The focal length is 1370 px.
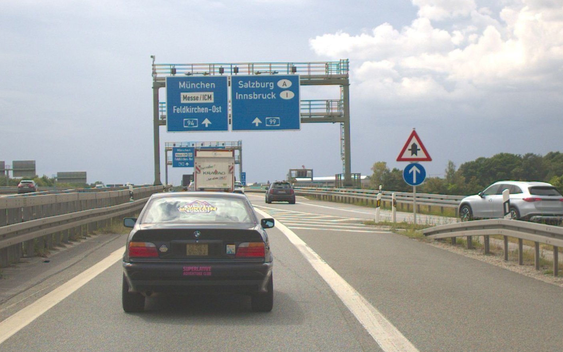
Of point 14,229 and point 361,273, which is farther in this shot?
point 361,273

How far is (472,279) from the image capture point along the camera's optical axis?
66.8ft

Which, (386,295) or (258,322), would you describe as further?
(386,295)

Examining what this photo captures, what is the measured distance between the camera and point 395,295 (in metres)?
17.5

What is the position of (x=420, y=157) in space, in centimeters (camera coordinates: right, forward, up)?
(448, 4397, 59)

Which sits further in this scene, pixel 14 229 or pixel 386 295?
pixel 14 229

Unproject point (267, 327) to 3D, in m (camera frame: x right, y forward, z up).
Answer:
(-0.14, 13.80, -1.52)

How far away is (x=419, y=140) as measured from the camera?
43.9 m

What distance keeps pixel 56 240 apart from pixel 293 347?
15.5 metres

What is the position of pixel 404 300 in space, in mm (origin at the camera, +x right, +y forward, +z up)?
(1505, 16734, -1516)

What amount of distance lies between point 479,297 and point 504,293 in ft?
2.45

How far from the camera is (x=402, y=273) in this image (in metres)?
21.5

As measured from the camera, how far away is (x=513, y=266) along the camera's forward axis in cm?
2391

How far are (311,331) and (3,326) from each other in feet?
10.3

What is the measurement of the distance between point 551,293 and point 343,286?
9.31 ft

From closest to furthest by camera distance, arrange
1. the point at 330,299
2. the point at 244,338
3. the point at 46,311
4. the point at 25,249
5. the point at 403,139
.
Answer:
the point at 244,338, the point at 46,311, the point at 330,299, the point at 25,249, the point at 403,139

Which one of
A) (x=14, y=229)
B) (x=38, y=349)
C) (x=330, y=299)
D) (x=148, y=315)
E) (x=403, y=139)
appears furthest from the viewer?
(x=403, y=139)

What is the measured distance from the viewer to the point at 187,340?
12.7m

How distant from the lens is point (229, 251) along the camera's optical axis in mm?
13670

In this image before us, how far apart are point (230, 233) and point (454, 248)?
1563 cm

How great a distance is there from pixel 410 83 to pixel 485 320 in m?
29.8

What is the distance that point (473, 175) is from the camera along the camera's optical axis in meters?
43.9

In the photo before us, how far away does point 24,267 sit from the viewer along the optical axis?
22.3 metres
